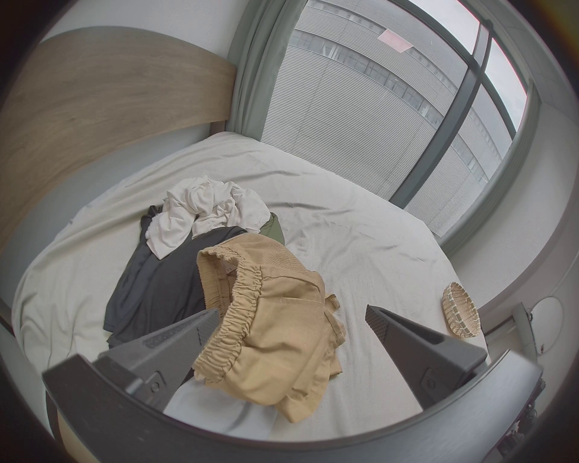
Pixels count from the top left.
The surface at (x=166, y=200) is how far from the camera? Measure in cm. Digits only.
29.5
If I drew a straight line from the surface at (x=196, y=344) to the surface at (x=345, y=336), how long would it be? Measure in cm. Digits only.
32.7
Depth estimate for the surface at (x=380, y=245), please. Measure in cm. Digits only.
58.1
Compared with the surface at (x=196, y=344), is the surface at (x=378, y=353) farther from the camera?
Yes.
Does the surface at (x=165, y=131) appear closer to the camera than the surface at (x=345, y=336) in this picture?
No.
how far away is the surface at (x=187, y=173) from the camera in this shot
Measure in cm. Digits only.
46.3
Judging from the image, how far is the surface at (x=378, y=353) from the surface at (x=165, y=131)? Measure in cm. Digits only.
100.0
